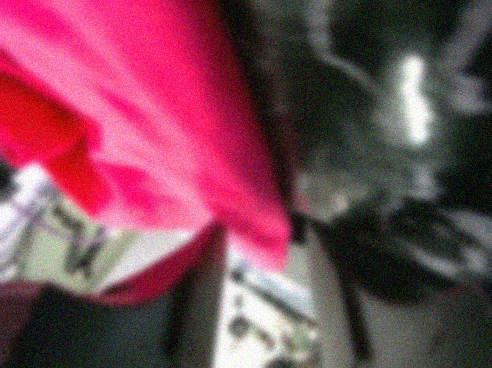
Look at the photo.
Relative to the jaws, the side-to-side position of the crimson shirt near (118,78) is 0.033 metres left.
